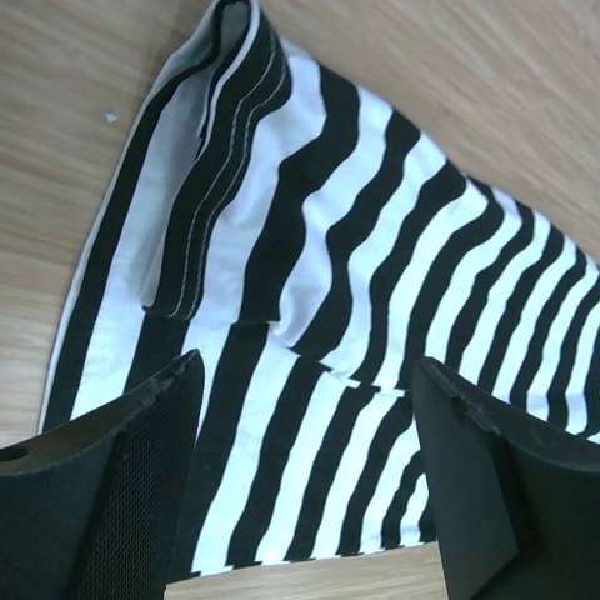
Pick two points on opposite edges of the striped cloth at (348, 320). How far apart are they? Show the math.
True size ≈ 23.3 cm
Edge pixels: (176, 551), (461, 171)
Size in the image = sqrt((461 - 176)^2 + (551 - 171)^2) = 475 px
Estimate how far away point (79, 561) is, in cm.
6.9
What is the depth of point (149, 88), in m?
0.176
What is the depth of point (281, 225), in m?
0.200
